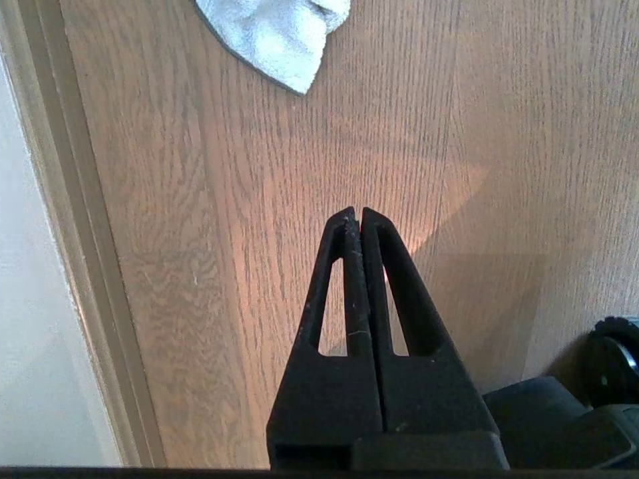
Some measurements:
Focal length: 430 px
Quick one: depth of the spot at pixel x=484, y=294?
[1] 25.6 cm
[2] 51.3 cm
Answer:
2
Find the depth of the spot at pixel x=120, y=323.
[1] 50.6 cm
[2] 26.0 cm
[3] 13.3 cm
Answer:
1
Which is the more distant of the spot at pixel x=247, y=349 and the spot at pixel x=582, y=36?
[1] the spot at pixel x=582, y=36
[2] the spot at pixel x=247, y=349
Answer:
2
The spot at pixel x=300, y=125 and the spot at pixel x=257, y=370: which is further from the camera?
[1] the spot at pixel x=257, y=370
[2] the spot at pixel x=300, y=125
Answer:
1
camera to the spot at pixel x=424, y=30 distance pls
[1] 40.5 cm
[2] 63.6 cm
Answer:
1
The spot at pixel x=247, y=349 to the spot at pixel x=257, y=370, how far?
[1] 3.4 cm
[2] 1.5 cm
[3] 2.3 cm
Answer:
1
